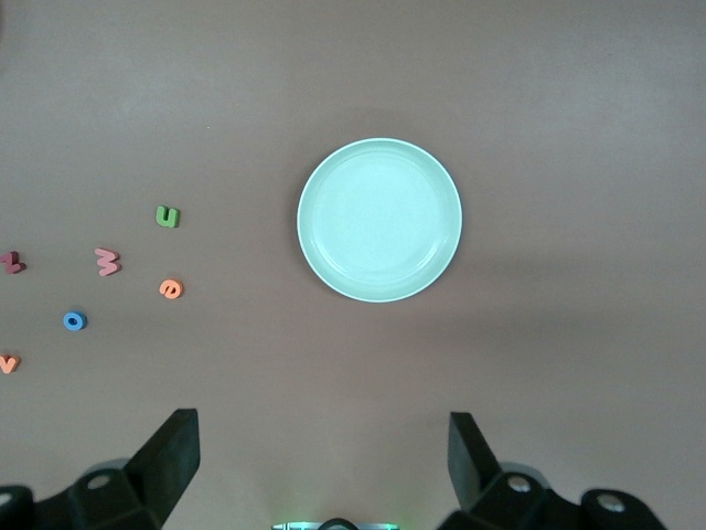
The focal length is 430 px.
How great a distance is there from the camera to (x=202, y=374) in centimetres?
58.7

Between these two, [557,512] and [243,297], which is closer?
[557,512]

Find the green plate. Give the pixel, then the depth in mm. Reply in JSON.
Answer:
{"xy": [381, 219], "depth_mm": 534}

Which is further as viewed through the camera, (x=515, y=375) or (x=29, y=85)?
(x=515, y=375)

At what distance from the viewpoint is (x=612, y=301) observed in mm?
572

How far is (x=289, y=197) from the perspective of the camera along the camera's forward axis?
1.736 feet

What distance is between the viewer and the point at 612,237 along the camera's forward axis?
1.806 ft

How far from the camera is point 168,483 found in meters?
0.125

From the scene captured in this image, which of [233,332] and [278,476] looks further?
[278,476]

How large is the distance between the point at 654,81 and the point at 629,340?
1.098 feet

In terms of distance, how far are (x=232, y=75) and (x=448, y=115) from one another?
0.847 feet

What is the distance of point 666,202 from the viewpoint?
1.775ft

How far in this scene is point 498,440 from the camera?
62.2 cm

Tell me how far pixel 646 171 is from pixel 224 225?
1.756 ft

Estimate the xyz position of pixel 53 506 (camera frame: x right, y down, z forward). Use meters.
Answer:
(-0.074, 0.059, 0.104)

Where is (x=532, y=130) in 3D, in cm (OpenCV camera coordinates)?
(21.4, -16.5, 51.5)

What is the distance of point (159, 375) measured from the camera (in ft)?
1.923

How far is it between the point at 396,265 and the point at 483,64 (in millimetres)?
260
